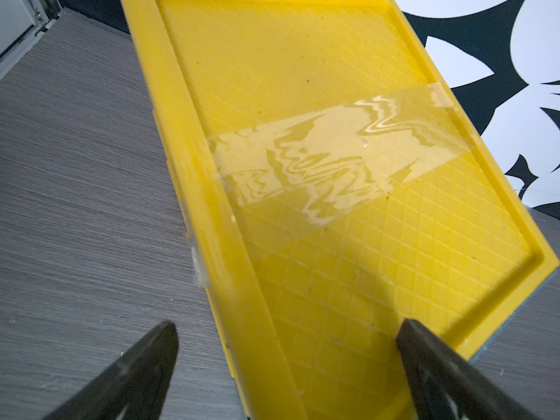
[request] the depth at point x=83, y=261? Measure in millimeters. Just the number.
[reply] 255
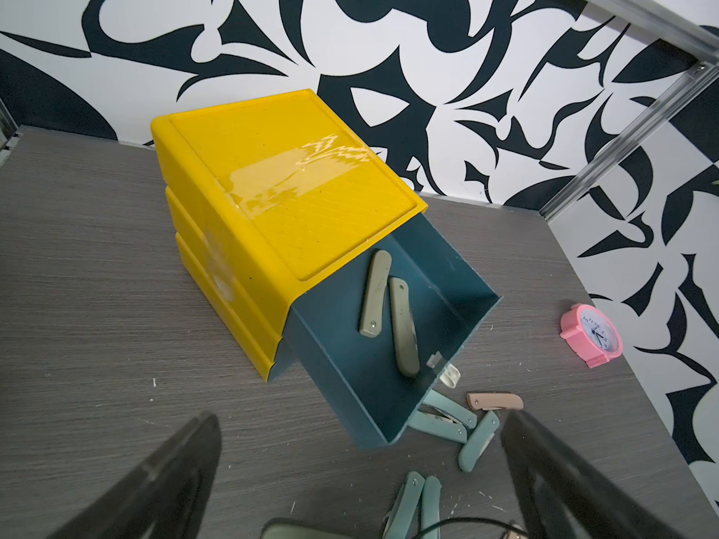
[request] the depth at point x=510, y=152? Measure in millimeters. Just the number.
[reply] 702
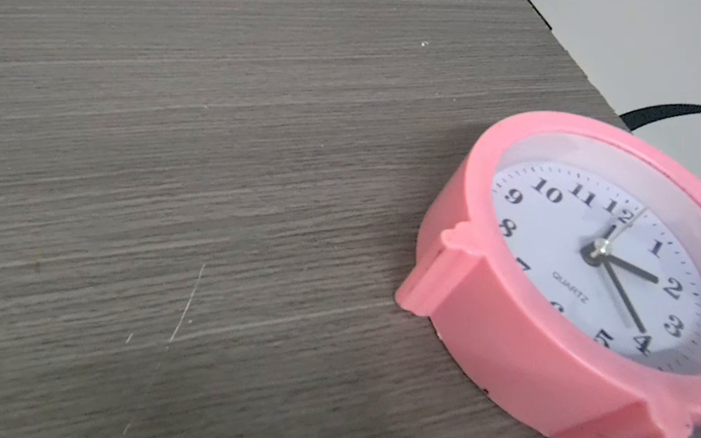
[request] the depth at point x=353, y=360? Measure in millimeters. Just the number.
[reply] 161
